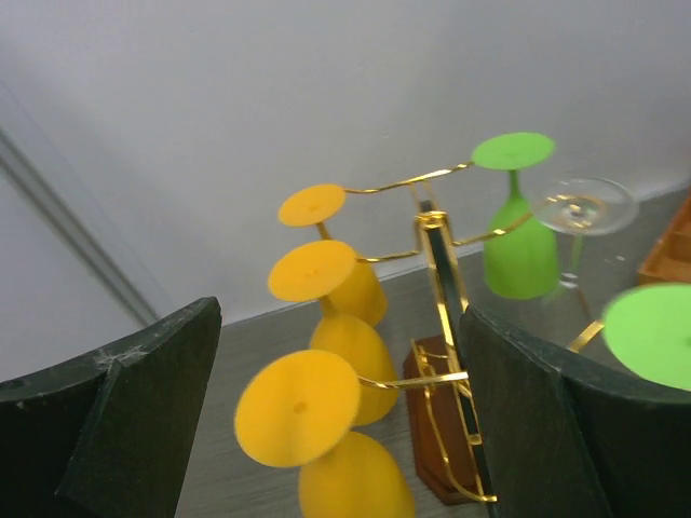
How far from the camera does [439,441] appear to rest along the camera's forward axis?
1.529ft

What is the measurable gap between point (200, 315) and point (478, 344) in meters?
0.086

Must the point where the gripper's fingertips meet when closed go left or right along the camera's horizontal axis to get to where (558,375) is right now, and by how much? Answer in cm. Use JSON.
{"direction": "right", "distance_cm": 4.4}

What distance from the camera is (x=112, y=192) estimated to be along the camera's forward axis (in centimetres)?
61.8

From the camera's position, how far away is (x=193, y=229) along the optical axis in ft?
2.188

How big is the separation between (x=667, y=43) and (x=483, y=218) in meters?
0.331

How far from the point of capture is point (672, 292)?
9.03 inches

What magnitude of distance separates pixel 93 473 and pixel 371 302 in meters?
0.429

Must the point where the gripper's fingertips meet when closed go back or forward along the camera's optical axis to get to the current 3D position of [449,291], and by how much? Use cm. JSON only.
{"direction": "forward", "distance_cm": 12.6}

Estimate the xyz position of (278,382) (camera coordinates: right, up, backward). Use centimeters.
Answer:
(-4.2, -7.5, -26.3)

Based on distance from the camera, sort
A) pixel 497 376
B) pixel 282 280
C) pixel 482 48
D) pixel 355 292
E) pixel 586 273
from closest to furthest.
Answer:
pixel 497 376
pixel 282 280
pixel 355 292
pixel 482 48
pixel 586 273

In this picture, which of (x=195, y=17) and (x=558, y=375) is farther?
(x=195, y=17)

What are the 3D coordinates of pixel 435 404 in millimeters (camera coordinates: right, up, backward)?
(107, -169, -501)

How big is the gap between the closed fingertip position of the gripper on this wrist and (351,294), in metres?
0.318

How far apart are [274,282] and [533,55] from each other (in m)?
0.470

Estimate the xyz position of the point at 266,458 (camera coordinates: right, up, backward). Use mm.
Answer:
(-42, -105, -224)

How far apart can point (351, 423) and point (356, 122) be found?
462 mm

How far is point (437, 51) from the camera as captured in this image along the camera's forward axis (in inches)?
21.44

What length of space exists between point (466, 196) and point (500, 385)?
601mm

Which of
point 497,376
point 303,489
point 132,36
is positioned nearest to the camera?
point 497,376

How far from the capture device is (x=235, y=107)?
564 millimetres

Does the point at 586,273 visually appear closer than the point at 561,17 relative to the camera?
No

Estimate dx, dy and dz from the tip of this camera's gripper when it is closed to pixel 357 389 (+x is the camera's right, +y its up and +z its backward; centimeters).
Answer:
(0.9, -5.5, -8.9)

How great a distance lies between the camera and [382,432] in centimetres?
51.4

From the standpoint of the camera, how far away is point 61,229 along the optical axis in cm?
61.4

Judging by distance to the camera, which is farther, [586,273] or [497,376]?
[586,273]

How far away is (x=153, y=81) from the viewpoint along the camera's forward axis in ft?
1.755
